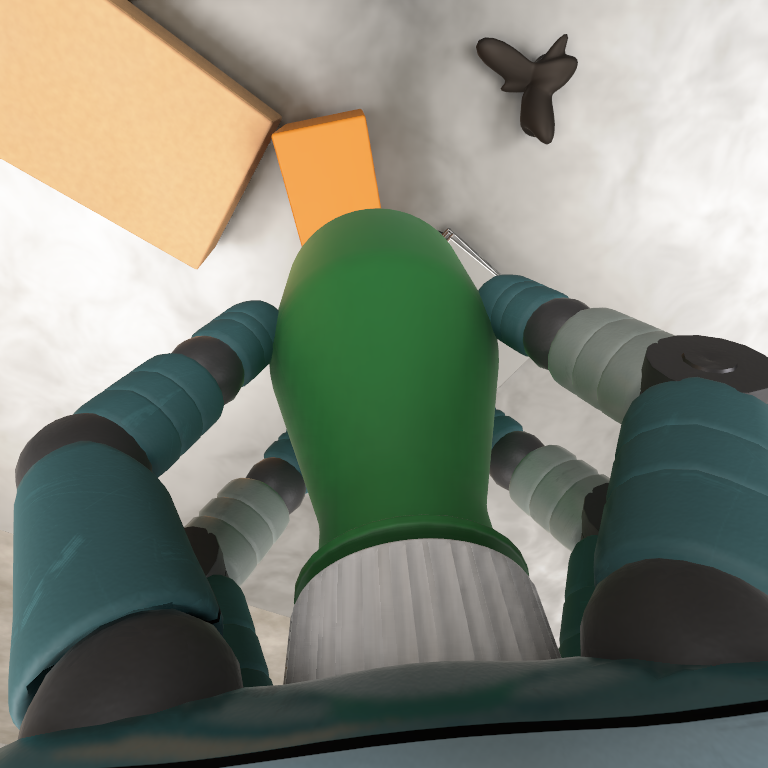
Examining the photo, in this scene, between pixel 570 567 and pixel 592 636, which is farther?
pixel 570 567

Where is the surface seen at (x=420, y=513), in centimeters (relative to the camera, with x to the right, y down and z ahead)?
(0.5, 1.7, 6.2)

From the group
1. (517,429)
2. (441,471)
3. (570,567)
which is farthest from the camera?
(517,429)

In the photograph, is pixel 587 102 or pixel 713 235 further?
pixel 713 235

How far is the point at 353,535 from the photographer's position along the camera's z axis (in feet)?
0.189

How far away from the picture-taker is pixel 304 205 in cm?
30.8

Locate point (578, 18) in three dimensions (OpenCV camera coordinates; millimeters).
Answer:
(137, -257, 322)

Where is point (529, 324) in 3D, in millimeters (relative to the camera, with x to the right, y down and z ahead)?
(31, -13, 98)

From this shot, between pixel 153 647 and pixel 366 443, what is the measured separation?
0.039 m

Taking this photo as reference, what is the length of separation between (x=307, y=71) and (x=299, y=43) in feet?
0.055

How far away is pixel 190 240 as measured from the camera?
0.334m

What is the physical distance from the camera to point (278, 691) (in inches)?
1.55

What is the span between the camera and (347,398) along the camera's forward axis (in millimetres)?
80

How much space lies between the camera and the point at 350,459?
7.3 cm

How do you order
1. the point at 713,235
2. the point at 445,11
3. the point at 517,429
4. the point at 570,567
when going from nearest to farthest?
the point at 570,567 → the point at 517,429 → the point at 445,11 → the point at 713,235

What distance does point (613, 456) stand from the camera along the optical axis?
1.850ft

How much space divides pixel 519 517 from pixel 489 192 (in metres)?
0.422

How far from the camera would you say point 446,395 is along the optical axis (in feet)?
0.265

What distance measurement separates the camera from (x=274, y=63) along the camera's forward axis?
325 mm

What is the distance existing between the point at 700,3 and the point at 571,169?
0.414ft

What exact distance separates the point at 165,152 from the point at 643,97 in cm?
35.3

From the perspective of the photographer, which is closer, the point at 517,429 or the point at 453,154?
the point at 517,429

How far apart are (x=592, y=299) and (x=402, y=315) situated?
1.348ft
